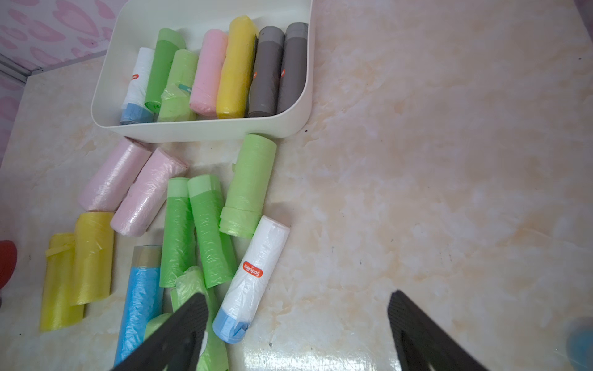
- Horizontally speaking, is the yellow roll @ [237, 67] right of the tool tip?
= No.
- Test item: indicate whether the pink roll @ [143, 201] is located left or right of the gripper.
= left
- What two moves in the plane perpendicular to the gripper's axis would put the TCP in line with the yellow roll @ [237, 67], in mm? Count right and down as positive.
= -91, -98
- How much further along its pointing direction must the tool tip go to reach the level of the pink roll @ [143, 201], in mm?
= 210
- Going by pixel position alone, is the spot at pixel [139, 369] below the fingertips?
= Yes.
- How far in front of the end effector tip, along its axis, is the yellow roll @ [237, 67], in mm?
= 306
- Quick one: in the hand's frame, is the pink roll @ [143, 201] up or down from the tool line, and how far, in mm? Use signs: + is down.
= 74
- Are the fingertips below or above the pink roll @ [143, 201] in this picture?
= Below.
